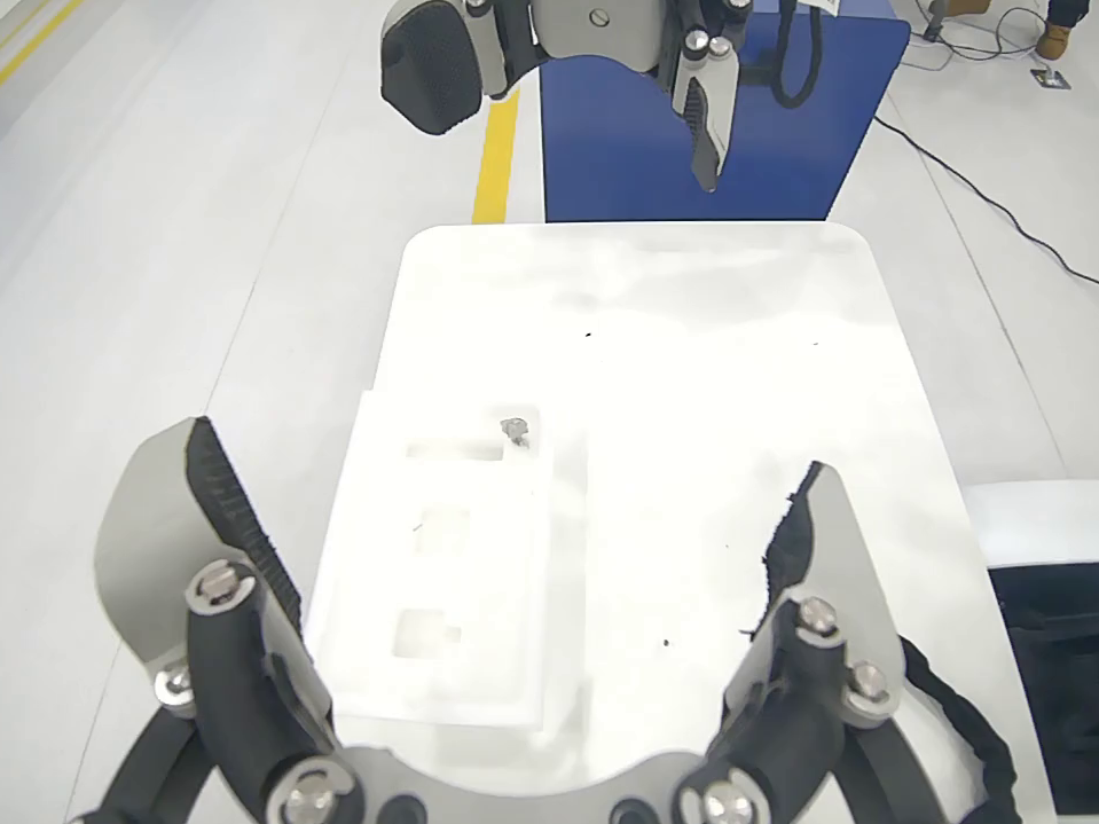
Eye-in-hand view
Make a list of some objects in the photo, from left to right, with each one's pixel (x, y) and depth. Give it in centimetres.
- small metal part: [173, 691]; 7.8 cm
- small metal part: [217, 588]; 8.4 cm
- brown shoe: [1053, 44]; 185.9 cm

